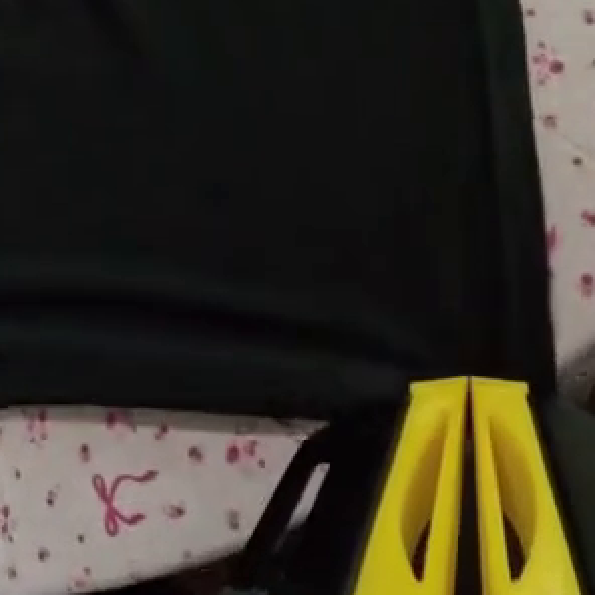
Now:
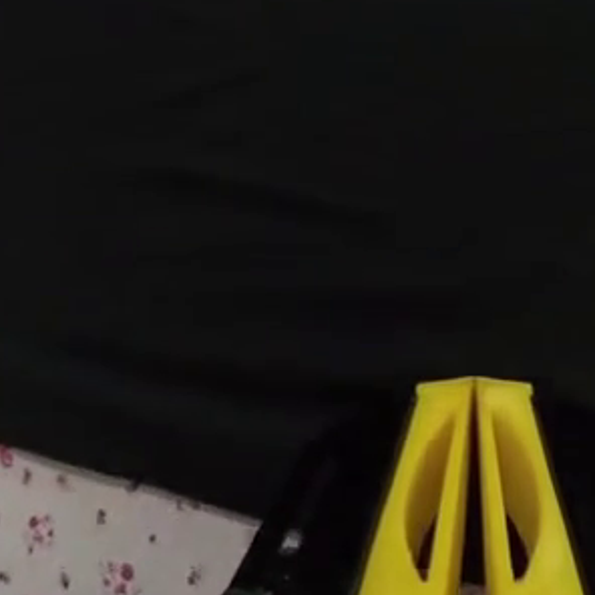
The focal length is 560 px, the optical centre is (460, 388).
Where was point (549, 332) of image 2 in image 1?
[287, 204]
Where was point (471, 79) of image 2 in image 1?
[211, 7]
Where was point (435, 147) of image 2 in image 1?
[182, 75]
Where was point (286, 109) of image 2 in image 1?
[68, 82]
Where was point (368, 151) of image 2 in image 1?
[130, 95]
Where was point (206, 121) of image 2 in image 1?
[11, 112]
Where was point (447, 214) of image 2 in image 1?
[194, 127]
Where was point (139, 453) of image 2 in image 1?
out of view
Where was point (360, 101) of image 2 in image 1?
[123, 55]
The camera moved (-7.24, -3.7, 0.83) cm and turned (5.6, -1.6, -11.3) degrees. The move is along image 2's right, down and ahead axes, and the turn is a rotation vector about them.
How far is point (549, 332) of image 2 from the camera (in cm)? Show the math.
In image 1: (287, 204)
Lens distortion: too large to triangulate
Depth ≈ 18.3 cm
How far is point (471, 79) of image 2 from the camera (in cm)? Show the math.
In image 1: (211, 7)
Lens distortion: too large to triangulate
Depth ≈ 20.3 cm
